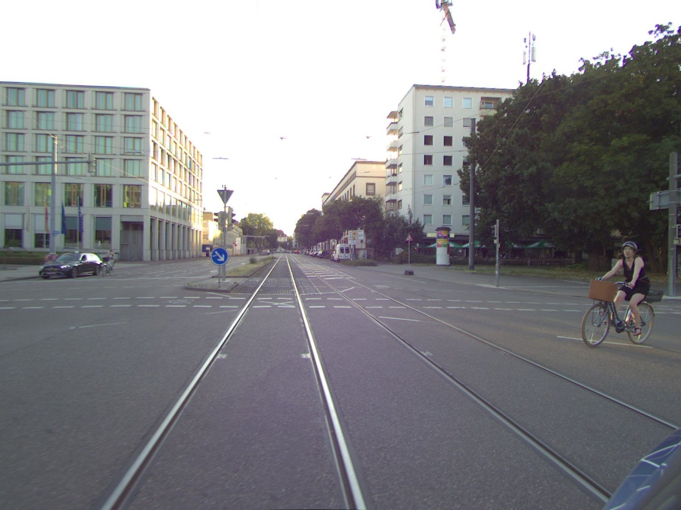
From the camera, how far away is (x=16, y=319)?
8194mm

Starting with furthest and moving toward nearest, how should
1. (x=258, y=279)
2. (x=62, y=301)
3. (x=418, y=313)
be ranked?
(x=258, y=279) → (x=62, y=301) → (x=418, y=313)

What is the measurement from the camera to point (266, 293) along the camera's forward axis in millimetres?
14025

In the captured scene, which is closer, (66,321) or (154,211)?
(66,321)

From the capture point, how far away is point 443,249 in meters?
45.4

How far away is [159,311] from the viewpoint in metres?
9.53

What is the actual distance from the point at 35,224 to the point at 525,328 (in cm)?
6354

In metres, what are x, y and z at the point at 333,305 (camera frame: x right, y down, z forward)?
(-0.21, 1.30, 11.34)

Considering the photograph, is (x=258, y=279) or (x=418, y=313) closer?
(x=418, y=313)

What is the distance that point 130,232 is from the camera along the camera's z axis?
183 feet

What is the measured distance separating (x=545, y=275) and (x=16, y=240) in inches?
2323

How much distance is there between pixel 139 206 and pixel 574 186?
50795 mm

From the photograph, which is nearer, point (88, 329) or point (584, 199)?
point (88, 329)

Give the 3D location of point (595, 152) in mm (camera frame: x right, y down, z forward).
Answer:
(14407, -5610, 24847)

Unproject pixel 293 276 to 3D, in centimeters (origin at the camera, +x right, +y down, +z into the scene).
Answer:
(-265, 117, 2379)

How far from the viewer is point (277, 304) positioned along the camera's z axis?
1137 centimetres

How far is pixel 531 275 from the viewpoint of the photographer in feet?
94.7

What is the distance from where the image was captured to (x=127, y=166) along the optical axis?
56029mm

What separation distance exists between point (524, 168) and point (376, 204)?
28.1 metres

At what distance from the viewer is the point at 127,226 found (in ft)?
190

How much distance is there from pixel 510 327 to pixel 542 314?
2849mm

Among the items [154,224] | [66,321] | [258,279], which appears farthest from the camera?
[154,224]

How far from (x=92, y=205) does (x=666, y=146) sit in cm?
5967
